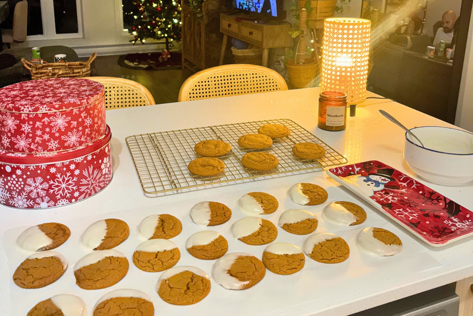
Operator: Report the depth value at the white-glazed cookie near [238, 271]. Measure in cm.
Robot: Approximately 99.6 cm.
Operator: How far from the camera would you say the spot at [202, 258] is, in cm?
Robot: Approximately 102.8 cm.
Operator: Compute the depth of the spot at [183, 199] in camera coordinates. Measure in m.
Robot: Estimated at 1.173 m.
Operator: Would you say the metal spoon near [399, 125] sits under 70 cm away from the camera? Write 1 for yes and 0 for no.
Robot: 0
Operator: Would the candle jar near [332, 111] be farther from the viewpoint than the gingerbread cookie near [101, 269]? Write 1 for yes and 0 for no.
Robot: 1
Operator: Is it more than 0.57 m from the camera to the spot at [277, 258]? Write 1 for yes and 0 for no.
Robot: 1
